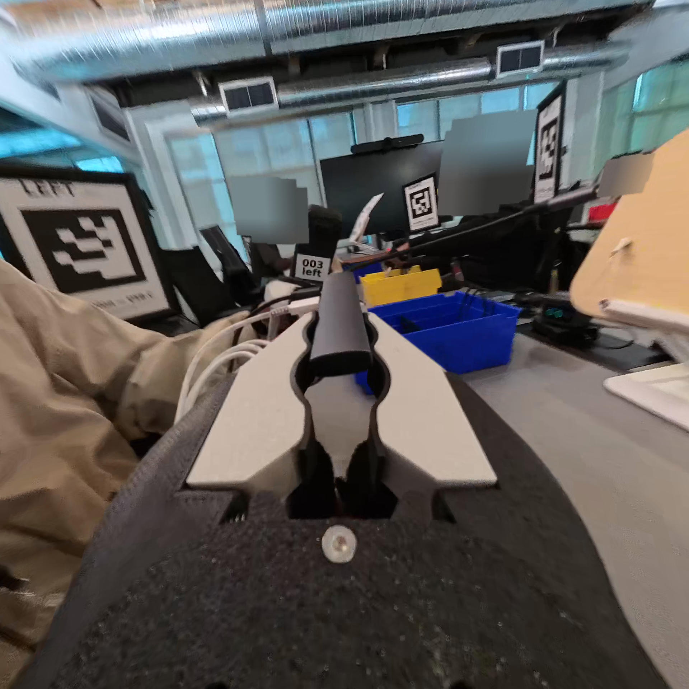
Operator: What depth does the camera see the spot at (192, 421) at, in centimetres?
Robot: 7.7 cm.
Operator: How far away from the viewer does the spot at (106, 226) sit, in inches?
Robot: 23.1 in.
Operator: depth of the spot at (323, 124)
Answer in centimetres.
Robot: 465.0 cm.
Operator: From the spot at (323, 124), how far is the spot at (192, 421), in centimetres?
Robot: 580.0 cm.
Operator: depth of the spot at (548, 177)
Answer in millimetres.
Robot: 869 mm.
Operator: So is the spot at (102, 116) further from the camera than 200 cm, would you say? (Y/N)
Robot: Y.
